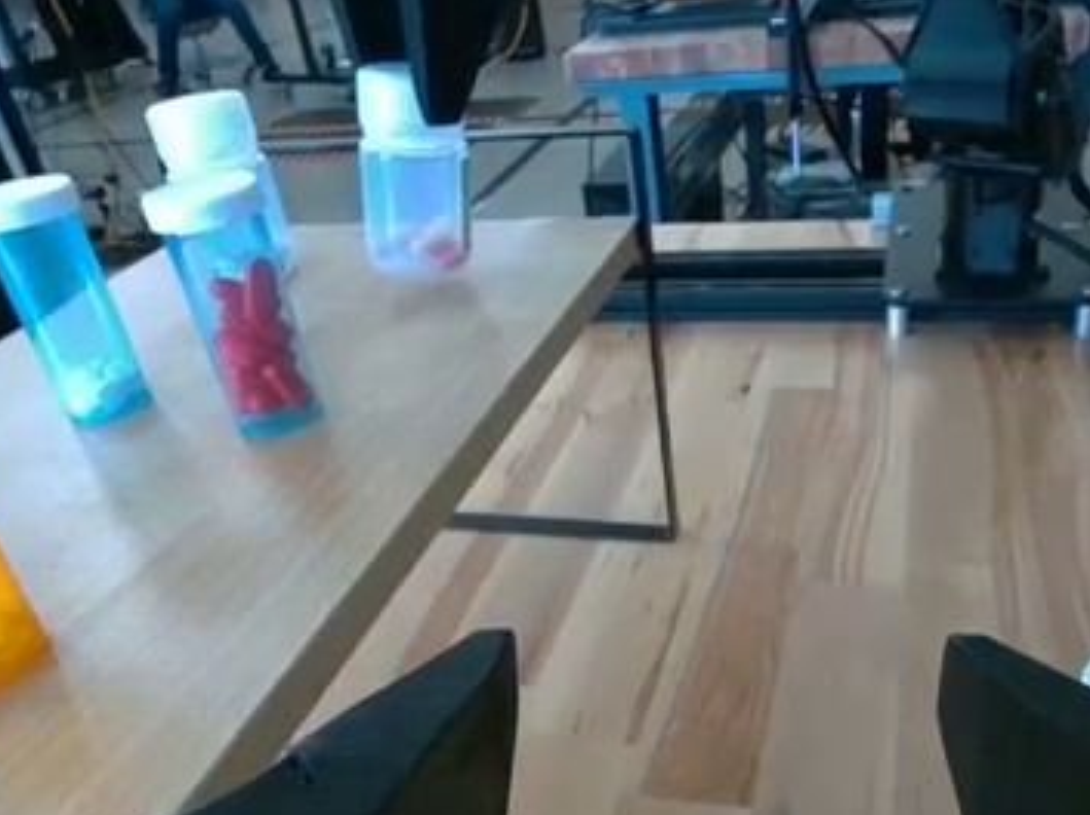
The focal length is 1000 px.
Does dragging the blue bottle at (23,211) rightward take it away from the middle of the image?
no
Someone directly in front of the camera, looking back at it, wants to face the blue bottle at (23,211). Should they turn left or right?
right
